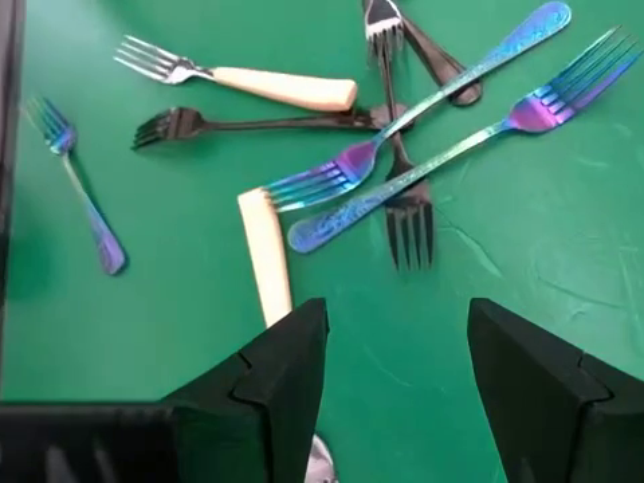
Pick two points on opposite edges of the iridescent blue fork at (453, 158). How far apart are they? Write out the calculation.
Actual size ≈ 21.4 cm
Edge pixels: (302, 251), (637, 46)
Size in pixels = √((637 − 302)² + (251 − 46)²) = 393 px
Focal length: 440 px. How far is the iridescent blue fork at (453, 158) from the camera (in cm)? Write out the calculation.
Depth = focal length × actual size ÷ size in pixels = 440 × 21.4 ÷ 393 = 24.0 cm
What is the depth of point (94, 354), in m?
0.269
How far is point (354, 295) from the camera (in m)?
0.232
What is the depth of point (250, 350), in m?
0.073
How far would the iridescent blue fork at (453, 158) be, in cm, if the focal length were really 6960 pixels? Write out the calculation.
Depth = focal length × actual size ÷ size in pixels = 6960 × 21.4 ÷ 393 = 379.0 cm
